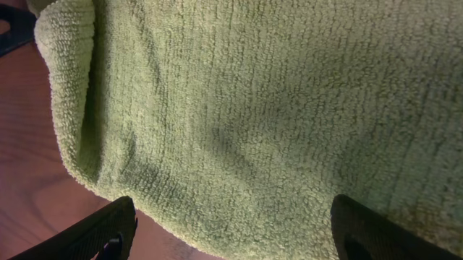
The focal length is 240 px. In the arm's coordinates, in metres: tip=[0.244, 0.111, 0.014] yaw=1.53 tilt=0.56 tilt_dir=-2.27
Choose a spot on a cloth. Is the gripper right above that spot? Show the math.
Cloth: pixel (247, 107)
Where the gripper would land: (248, 197)
Offset right in the image ≈ -0.001 m
Offset up in the image ≈ 0.043 m
Image right, in the arm's axes = (cos(yaw), sin(yaw)) = (cos(1.53), sin(1.53)) = (0.041, 0.999)
Image up, in the arm's axes = (-sin(yaw), cos(yaw)) = (-0.999, 0.041)
Move = offset right × image right + offset up × image up = -0.001 × (0.041, 0.999) + 0.043 × (-0.999, 0.041) = (-0.043, 0.001) m
Goal = tip + move = (0.244, 0.111) + (-0.043, 0.001) = (0.201, 0.112) m
Length of the move = √((-0.043)² + 0.001²) = 0.043 m
Lined up (within 0.02 m)? 0.043 ≥ 0.02, so no
